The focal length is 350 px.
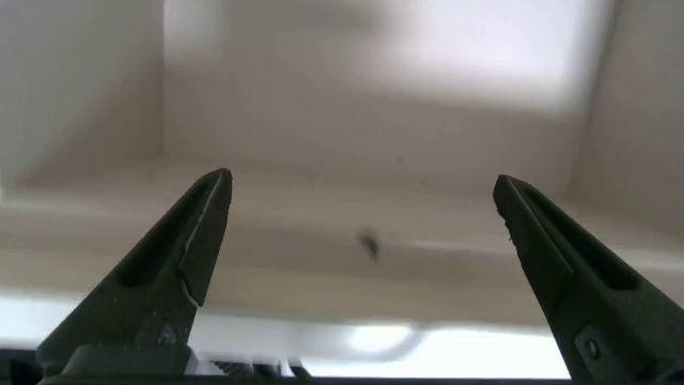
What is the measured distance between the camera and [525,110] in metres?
0.259

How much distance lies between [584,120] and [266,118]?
23.5 cm

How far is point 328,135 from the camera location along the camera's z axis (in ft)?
0.865

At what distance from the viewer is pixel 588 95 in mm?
252

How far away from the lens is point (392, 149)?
26.7 cm

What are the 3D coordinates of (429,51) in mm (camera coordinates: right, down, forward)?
(64, -101, 251)

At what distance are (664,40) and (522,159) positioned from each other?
0.342ft

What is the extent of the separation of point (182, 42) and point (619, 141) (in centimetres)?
30.6

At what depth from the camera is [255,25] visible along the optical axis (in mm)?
244

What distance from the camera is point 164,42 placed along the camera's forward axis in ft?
0.807

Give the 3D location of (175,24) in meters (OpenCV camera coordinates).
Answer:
(-0.115, -0.117, 0.243)

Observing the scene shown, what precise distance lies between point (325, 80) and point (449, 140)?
0.339ft

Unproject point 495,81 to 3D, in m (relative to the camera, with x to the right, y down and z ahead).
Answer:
(0.113, -0.081, 0.255)

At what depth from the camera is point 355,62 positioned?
25.2 cm

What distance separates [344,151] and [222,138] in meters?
0.092

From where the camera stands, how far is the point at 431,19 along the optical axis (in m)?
0.246

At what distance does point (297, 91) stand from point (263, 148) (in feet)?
0.162

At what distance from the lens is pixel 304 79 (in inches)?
10.01
